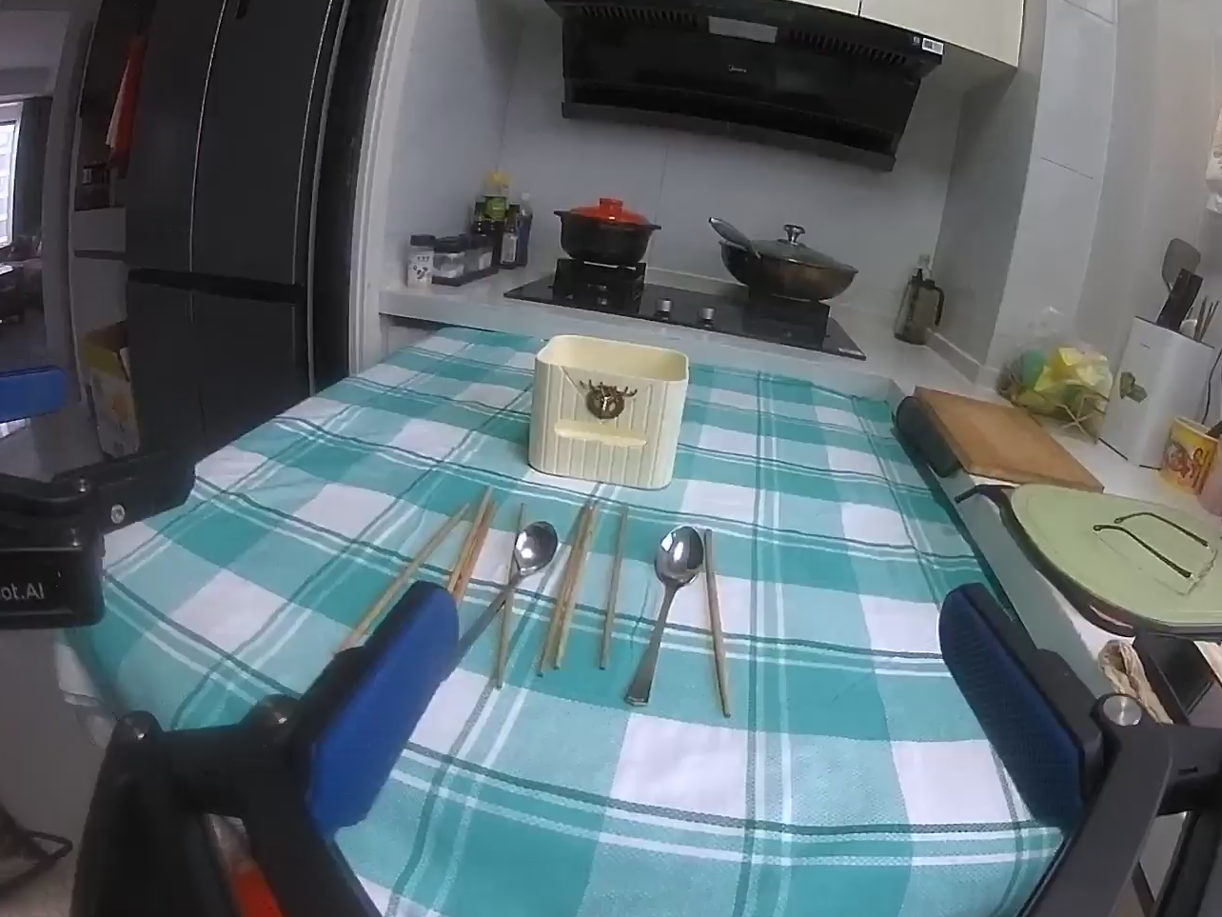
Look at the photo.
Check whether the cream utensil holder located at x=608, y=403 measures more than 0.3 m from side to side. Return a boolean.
false
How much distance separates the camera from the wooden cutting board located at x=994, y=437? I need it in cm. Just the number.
74
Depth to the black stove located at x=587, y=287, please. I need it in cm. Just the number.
128
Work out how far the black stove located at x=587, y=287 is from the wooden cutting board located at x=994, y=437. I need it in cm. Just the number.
90
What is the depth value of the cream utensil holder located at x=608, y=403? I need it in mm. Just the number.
590
